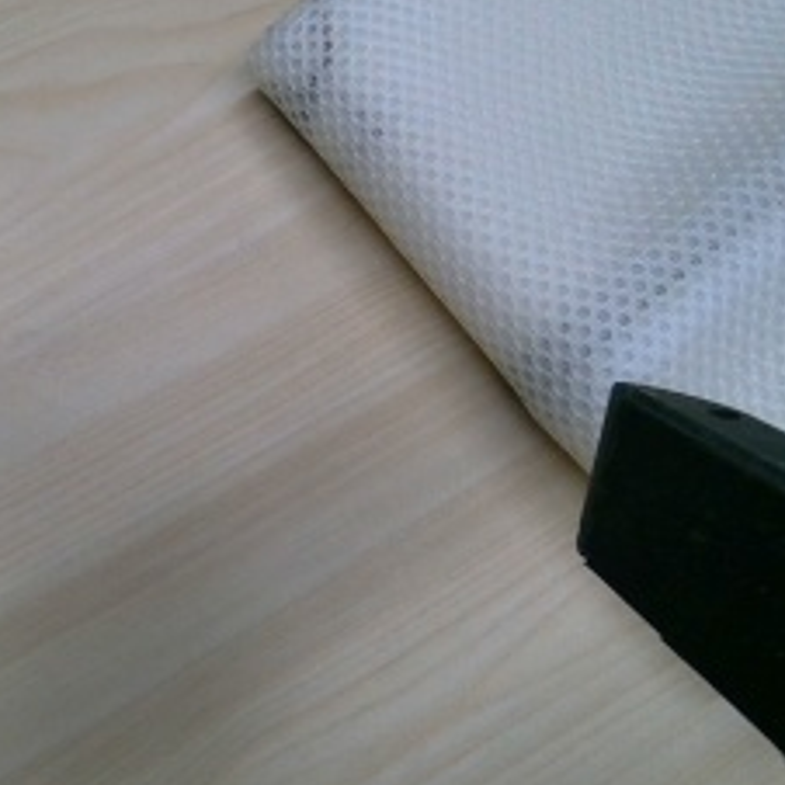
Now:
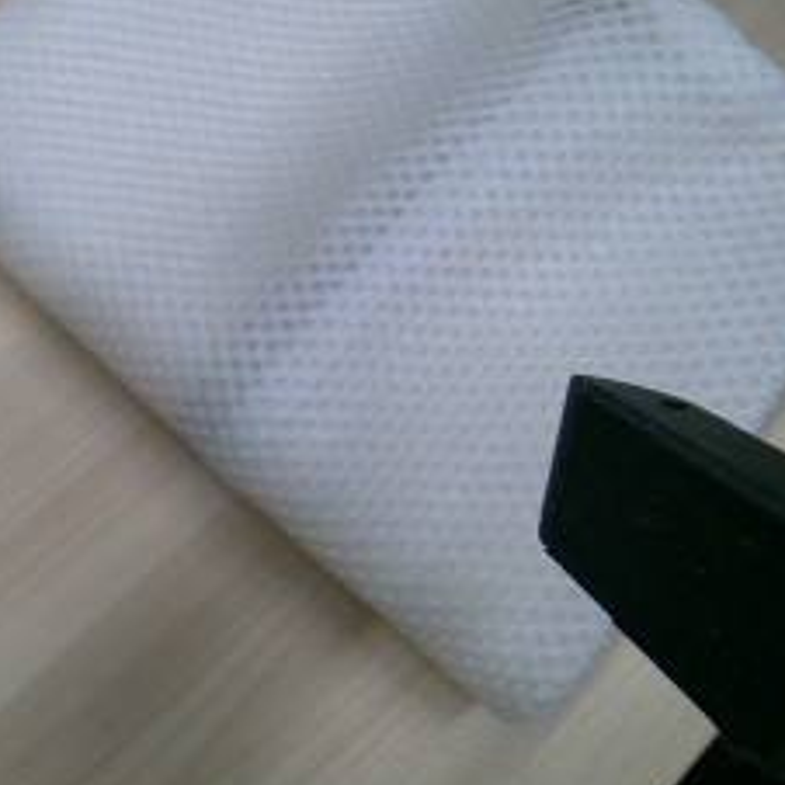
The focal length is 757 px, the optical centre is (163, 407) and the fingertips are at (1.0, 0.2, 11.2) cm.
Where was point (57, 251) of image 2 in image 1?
[409, 178]
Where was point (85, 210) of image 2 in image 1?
[450, 144]
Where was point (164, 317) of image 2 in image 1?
[513, 259]
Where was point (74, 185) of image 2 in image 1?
[449, 117]
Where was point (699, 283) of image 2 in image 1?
out of view
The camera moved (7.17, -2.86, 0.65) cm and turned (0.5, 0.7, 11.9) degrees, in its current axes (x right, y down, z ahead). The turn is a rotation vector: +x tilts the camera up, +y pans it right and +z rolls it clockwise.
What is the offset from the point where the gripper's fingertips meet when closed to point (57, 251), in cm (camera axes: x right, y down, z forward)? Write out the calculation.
Same point in image 1: (409, 178)
Lens distortion: small
With the camera's turn undone = (409, 178) rotated by (-0.5, -0.7, -11.9) degrees = (347, 141)
Parallax in x = 347 − 57 = 290 px
Pixels from centre = 347 − 163 = 184 px
Depth = (focal length × move right − pixels from centre × move ahead) / parallax = (757 × 7.17 − 184 × 0.65) / 290 = (5427.69 − 119.6) / 290 = 5308.09 / 290 = 18.3 cm
Right of the camera = (x − centre x) × depth / focal length = (57 − 163) × 18.3 / 757 = -2.6 cm
Down from the camera = (y − centre y) × depth / focal length = (251 − 407) × 18.3 / 757 = -3.8 cm
Offset = (right, down, depth) − fingertips = (-2.6, -3.8, 18.3) − (1.0, 0.2, 11.2) = (-3.6, -4.0, 7.1) cm
Would closing now pinch that exact spot? no
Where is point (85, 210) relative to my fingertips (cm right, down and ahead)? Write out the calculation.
Same point in image 1: (450, 144)
Lens distortion: small
With the camera's turn undone = (450, 144) rotated by (-0.5, -0.7, -11.9) degrees = (379, 100)
Parallax in x = 379 − 85 = 294 px
Pixels from centre = 379 − 163 = 216 px
Depth = (focal length × move right − pixels from centre × move ahead) / parallax = (757 × 7.17 − 216 × 0.65) / 294 = (5427.69 − 140.4) / 294 = 5287.29 / 294 = 18.0 cm
Right of the camera = (x − centre x) × depth / focal length = (85 − 163) × 18.0 / 757 = -1.9 cm
Down from the camera = (y − centre y) × depth / focal length = (210 − 407) × 18.0 / 757 = -4.7 cm
Offset = (right, down, depth) − fingertips = (-1.9, -4.7, 18.0) − (1.0, 0.2, 11.2) = (-2.9, -4.9, 6.8) cm
Would closing now pinch that exact spot? no
